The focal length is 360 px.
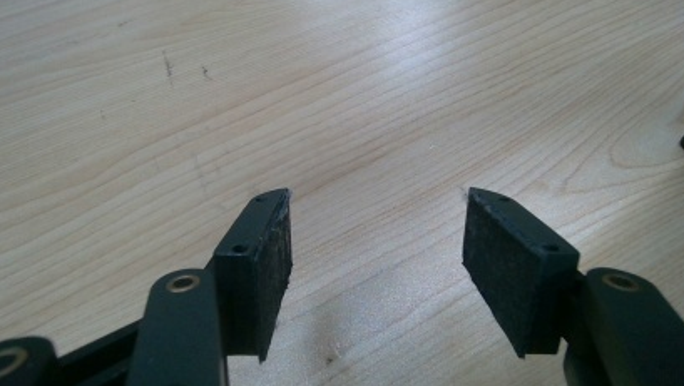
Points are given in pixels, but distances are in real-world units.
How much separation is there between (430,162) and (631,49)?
13.5 cm

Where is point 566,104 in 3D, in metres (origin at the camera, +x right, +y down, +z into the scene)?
(0.111, -0.044, 0.179)

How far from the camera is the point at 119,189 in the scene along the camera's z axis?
0.178 meters

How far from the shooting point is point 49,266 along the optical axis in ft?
0.520

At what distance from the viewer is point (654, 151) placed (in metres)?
0.159

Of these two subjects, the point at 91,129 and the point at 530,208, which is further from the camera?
the point at 91,129

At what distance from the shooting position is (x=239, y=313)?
7.4 cm

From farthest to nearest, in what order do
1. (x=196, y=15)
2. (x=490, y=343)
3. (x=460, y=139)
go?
(x=196, y=15) > (x=460, y=139) > (x=490, y=343)

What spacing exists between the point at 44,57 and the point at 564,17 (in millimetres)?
342

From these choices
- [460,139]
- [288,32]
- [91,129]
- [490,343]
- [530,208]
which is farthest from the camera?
[288,32]

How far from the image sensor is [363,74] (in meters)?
0.207

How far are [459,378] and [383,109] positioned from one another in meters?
0.128

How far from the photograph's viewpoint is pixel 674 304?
0.124 m

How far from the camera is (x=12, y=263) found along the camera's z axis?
161 mm

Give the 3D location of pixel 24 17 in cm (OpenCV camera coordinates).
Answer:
(-25.0, -13.8, 28.5)

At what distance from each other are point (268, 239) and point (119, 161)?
0.493 ft

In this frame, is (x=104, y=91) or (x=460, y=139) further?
(x=104, y=91)

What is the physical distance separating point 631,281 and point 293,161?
13.9 cm

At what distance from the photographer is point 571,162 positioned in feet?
0.524

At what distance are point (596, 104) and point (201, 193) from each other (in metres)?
0.196

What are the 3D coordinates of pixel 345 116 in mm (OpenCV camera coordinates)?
(2, -40, 190)

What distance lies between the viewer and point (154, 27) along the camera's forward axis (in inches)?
10.18

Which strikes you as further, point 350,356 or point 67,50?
point 67,50
